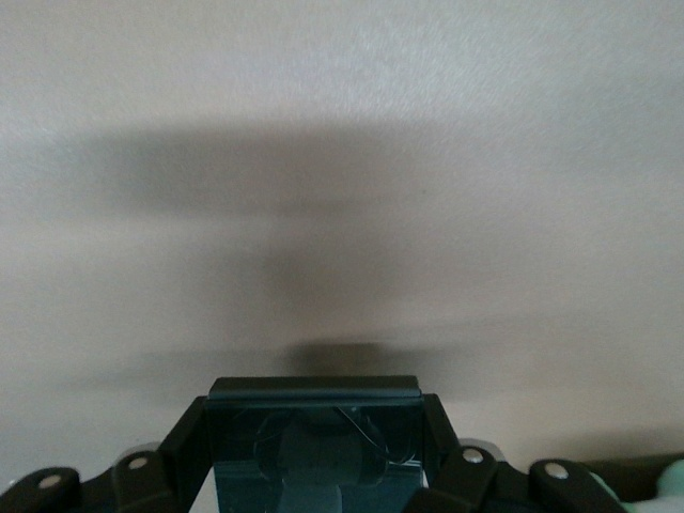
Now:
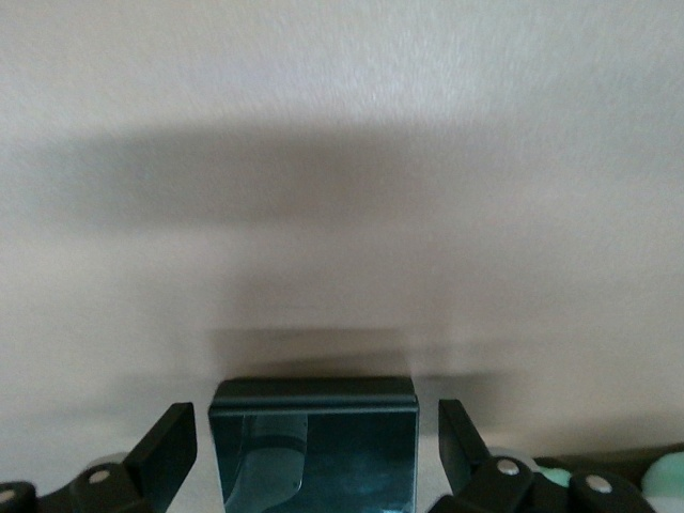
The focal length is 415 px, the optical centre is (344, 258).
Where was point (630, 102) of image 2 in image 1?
[655, 180]
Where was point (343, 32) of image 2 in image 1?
[431, 124]
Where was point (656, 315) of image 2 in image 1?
[671, 347]
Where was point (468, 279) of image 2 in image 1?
[519, 317]
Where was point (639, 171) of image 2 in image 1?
[661, 233]
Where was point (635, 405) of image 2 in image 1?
[651, 419]
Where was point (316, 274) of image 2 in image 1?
[395, 312]
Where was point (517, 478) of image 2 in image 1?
on the gripper
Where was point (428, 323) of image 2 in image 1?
[484, 352]
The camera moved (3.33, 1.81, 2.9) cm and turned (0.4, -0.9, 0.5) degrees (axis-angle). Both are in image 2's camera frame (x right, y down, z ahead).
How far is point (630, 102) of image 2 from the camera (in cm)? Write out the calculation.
In image 1: (655, 180)
Lens distortion: small
Corrected for the turn = (655, 180) rotated by (-0.4, 0.9, -0.5) degrees = (664, 179)
Parallax in y = 179 - 102 = 77 px
Pixels from centre = 179 - 258 = -79 px
Depth = (focal length · move down - pixels from centre · move ahead) / parallax = (415 · 1.81 - (-79) · 2.9) / 77 = (751.15 - (-229.1)) / 77 = 980.25 / 77 = 12.7 cm
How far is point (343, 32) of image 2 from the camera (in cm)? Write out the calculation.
In image 1: (431, 124)
Lens distortion: small
Corrected for the turn = (431, 124) rotated by (-0.4, 0.9, -0.5) degrees = (436, 126)
Parallax in y = 126 - 32 = 94 px
Pixels from centre = 126 - 258 = -132 px
Depth = (focal length · move down - pixels from centre · move ahead) / parallax = (415 · 1.81 - (-132) · 2.9) / 94 = (751.15 - (-382.8)) / 94 = 1133.95 / 94 = 12.1 cm
